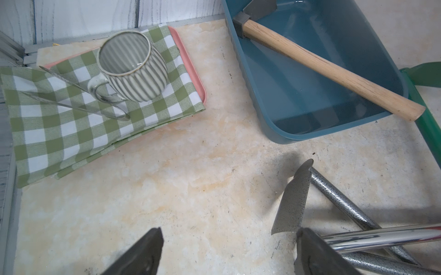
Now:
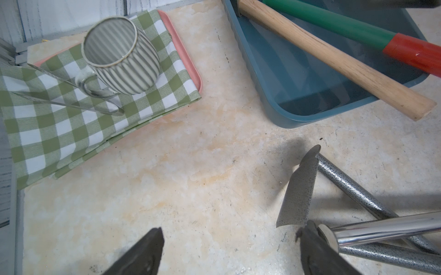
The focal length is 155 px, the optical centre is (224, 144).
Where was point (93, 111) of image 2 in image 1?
[99, 114]
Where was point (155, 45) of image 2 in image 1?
[165, 57]
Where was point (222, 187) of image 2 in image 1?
[221, 195]
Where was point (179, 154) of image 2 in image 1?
[181, 161]
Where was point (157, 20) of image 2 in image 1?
[167, 35]
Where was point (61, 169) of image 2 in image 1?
[64, 170]
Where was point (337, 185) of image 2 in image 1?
[328, 197]
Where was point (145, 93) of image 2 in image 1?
[151, 101]
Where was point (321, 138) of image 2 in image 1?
[314, 153]
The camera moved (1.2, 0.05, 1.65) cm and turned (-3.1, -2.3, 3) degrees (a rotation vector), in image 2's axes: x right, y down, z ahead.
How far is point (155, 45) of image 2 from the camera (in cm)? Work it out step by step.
Match in image 1: (165, 57)
Lens distortion: small, but non-square pixels can throw off triangulation
Estimated depth ≈ 30.2 cm
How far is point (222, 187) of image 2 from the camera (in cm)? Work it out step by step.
Match in image 1: (221, 195)
Lens distortion: small
With the camera's turn undone = (221, 195) rotated by (3.1, 2.3, -3) degrees = (230, 186)
Parallax in x = 230 - 222 = 8 px, too small to triangulate
Estimated depth ≈ 25.1 cm
